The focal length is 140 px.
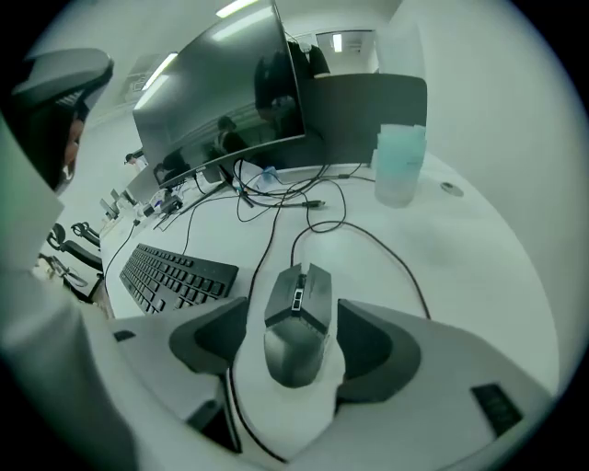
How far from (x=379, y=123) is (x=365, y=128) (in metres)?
0.038

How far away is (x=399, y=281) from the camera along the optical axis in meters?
0.137

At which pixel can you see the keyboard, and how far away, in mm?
(169, 273), 182 mm

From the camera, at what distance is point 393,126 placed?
161mm

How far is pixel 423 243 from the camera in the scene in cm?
16.0

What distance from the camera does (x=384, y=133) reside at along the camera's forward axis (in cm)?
16.2

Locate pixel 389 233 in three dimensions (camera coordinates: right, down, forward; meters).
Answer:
(0.145, 0.001, 0.188)

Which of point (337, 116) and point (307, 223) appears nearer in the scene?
point (307, 223)

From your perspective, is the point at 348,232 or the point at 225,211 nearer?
the point at 348,232

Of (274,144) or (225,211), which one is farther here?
(225,211)

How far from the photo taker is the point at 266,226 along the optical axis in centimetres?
26.0

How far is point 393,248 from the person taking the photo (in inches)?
6.64

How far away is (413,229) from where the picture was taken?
0.181 m

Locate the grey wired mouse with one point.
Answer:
(299, 316)

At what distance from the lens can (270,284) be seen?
0.573 ft

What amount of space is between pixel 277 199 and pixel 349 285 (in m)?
0.246

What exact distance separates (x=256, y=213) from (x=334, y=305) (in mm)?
239

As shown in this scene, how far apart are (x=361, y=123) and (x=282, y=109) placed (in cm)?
20.4

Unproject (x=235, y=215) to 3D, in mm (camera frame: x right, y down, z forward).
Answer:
(-141, -40, 313)
